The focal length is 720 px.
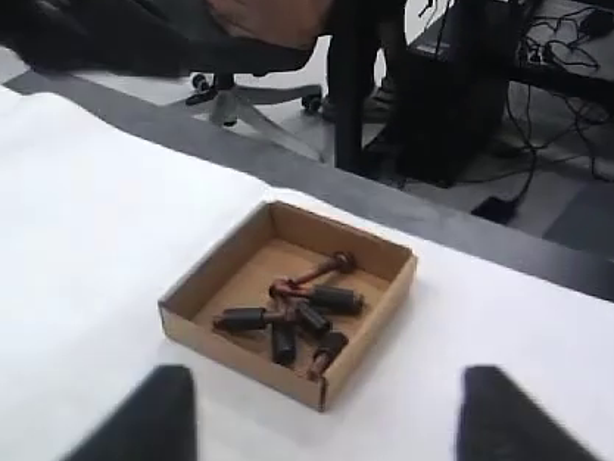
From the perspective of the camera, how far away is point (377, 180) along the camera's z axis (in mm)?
1891

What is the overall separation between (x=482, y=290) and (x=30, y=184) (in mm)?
456

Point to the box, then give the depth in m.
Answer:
(214, 280), 0.612 m

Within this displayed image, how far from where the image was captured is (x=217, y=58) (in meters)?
1.665

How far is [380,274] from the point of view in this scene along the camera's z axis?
2.058 ft

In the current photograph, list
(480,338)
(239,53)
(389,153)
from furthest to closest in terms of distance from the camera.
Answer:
1. (389,153)
2. (239,53)
3. (480,338)

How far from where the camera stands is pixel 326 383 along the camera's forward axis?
50.5 centimetres

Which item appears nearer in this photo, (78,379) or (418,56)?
(78,379)

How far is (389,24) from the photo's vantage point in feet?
6.033

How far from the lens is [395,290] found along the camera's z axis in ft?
1.861

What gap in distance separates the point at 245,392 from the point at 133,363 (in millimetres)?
92

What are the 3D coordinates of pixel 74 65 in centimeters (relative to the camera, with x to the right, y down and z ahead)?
(-10.1, -7.2, 31.7)

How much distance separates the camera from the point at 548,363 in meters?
0.560

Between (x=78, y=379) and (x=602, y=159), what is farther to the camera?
(x=602, y=159)

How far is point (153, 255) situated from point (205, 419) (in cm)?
18.6

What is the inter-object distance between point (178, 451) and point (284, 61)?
1629 millimetres

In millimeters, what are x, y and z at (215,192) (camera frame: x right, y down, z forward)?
(-92, -39, 730)

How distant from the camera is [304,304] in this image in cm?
58.8
